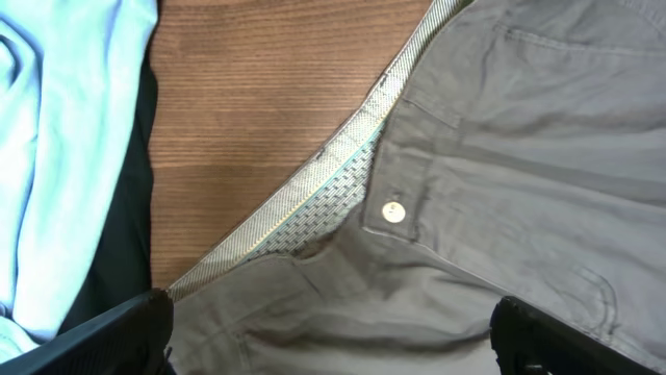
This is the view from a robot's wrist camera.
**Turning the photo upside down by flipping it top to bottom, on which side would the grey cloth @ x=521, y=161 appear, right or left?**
right

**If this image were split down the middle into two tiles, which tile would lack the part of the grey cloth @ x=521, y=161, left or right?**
left

